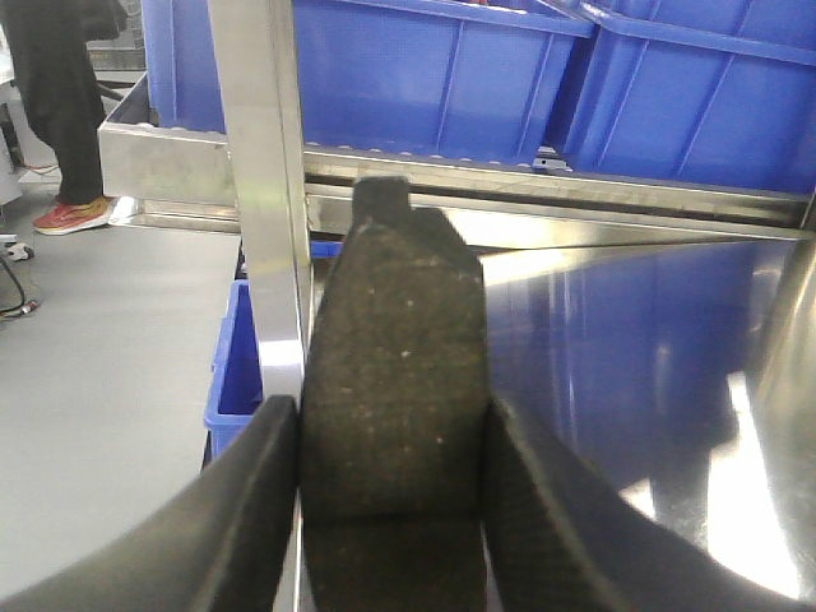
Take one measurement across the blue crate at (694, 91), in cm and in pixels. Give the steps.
Actual size ~ 16.5 cm
Edges: (677, 178), (707, 32)
Size in pixels = sqrt((707 - 677)**2 + (178 - 32)**2) = 149 px
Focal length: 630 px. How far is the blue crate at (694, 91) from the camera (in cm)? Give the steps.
Distance from the camera = focal length * actual size / size in pixels = 630 * 16.5 / 149 = 69.8 cm
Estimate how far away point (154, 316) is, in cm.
183.2
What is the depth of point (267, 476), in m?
0.087
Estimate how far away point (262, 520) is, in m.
0.081
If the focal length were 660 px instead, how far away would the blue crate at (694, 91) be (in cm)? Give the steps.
Distance from the camera = focal length * actual size / size in pixels = 660 * 16.5 / 149 = 73.1 cm
